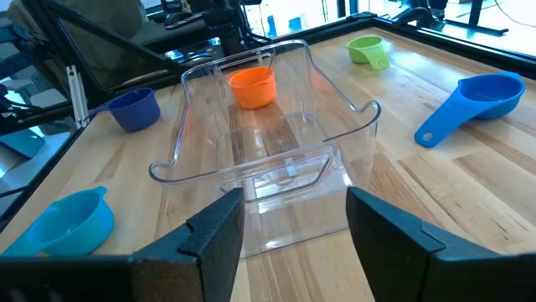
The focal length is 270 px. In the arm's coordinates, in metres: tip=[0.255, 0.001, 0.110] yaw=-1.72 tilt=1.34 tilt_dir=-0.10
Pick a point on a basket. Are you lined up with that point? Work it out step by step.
Basket: at (268, 159)
Where the gripper would land if lowered vertically: below the image
Error right in the image ≈ -0.021 m
Error up in the image ≈ 0.071 m
Image right, in the arm's axes = (cos(yaw), sin(yaw)) = (cos(-1.72), sin(-1.72)) = (-0.149, -0.989)
Image up, in the arm's axes = (-sin(yaw), cos(yaw)) = (0.989, -0.149)
Move = error right * image right + error up * image up = -0.021 * (-0.149, -0.989) + 0.071 * (0.989, -0.149) = (0.073, 0.010) m
New position = tip + move = (0.255, 0.001) + (0.073, 0.010) = (0.328, 0.011) m
Distance to move = sqrt(0.073^2 + 0.010^2) = 0.074 m
Lined up (within 0.02 m)? 0.074 >= 0.02, so no
